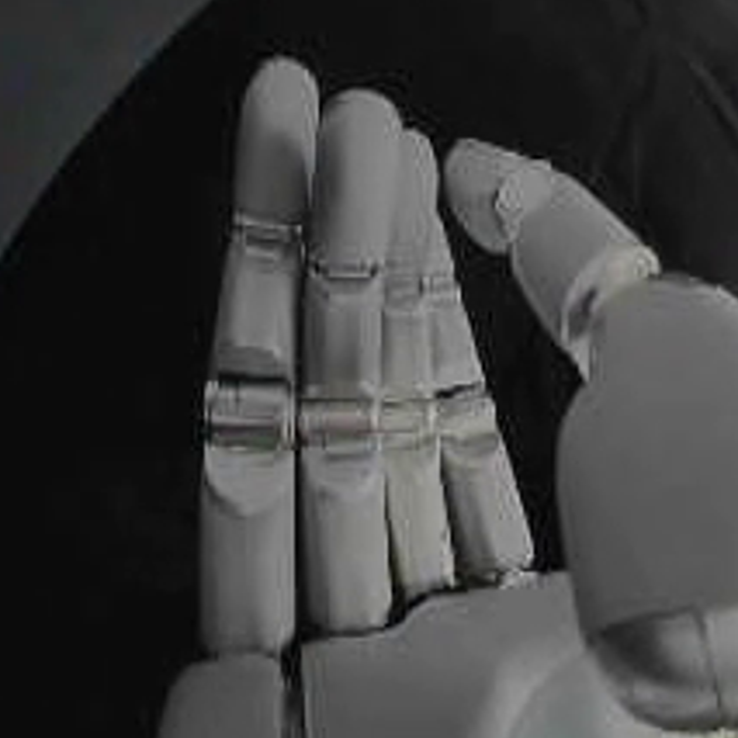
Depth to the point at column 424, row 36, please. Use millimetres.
597mm

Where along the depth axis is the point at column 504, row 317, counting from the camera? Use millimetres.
596mm

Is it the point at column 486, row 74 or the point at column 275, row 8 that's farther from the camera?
The point at column 486, row 74

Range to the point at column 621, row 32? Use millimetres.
683mm

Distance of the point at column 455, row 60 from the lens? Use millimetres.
607mm

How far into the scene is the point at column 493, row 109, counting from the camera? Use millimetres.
620mm

